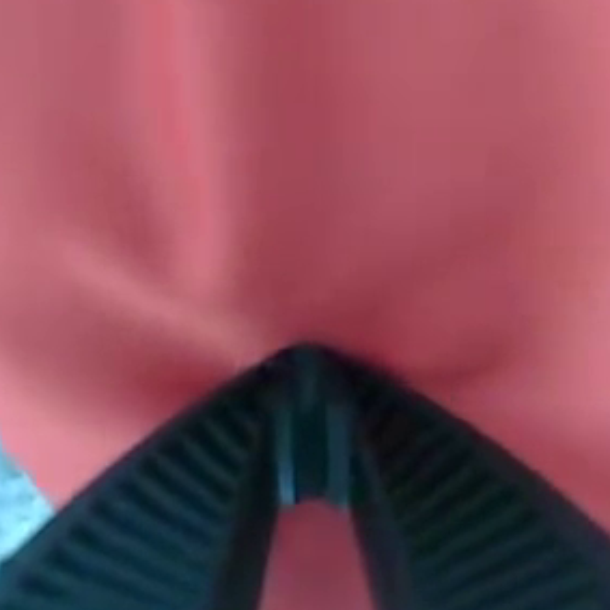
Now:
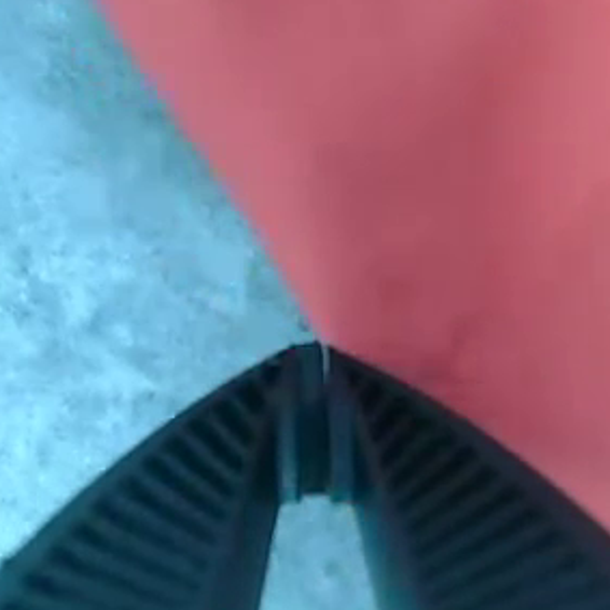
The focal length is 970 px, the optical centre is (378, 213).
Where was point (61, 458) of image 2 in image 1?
out of view
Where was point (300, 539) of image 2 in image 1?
hidden
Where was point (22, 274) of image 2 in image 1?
out of view
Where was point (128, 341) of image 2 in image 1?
out of view
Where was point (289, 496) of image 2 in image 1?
on the gripper
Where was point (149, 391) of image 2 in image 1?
out of view
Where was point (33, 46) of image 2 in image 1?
out of view
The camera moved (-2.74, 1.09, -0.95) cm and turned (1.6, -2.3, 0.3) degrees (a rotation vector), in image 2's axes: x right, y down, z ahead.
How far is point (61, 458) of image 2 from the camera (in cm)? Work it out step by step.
Match in image 1: out of view, so can't triangulate
Depth by eye ≈ 15.8 cm
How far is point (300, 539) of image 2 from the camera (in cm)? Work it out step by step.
Match in image 1: hidden, so can't triangulate
Depth by eye ≈ 15.9 cm
